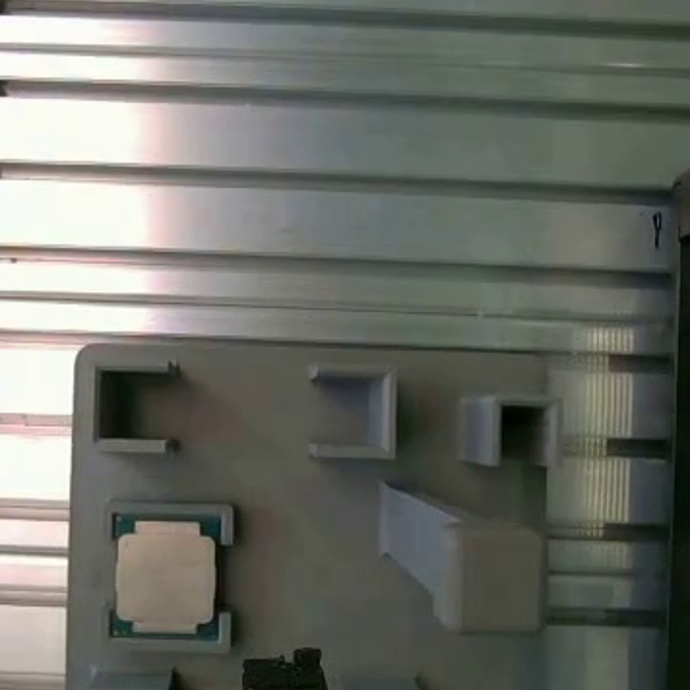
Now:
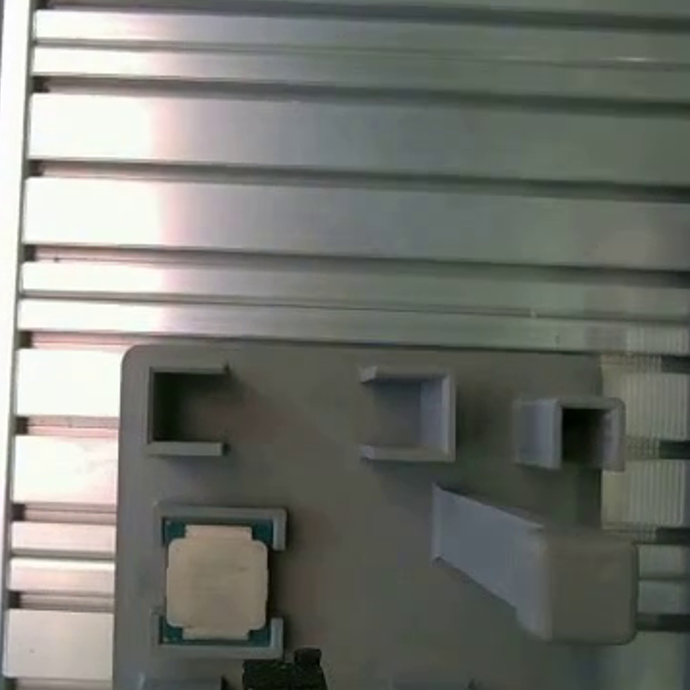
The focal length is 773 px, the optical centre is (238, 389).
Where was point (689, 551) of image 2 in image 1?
[634, 547]
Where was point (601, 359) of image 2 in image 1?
[547, 358]
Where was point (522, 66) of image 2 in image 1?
[470, 70]
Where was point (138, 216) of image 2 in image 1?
[93, 217]
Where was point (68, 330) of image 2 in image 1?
[25, 330]
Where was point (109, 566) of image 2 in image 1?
[63, 562]
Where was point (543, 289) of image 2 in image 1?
[491, 289]
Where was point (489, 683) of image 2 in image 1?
[436, 676]
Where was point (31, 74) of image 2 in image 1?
out of view
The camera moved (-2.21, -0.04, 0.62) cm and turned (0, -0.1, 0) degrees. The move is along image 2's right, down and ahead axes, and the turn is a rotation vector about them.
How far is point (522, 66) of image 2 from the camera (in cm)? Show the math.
In image 1: (470, 70)
Lens distortion: small
Without the rotation = (470, 70) rotated by (0, 0.1, 0) degrees = (471, 70)
Shift in x = 471 − 522 = -51 px
Pixels from centre = 471 − 238 = 233 px
Depth = (focal length × move right − pixels from centre × move ahead) ÷ shift = (773 × (-2.21) − 233 × 0.62) ÷ (-51) = (-1708.33 − 144.46) ÷ (-51) = -1852.79 ÷ (-51) = 36.3 cm
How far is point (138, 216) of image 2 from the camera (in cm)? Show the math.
In image 1: (93, 217)
Lens distortion: small
Without the rotation = (93, 217) rotated by (0, 0.1, 0) degrees = (94, 217)
Shift in x = 94 − 138 = -44 px
Pixels from centre = 94 − 238 = -144 px
Depth = (focal length × move right − pixels from centre × move ahead) ÷ shift = (773 × (-2.21) − (-144) × 0.62) ÷ (-44) = (-1708.33 − (-89.28)) ÷ (-44) = -1619.05 ÷ (-44) = 36.8 cm
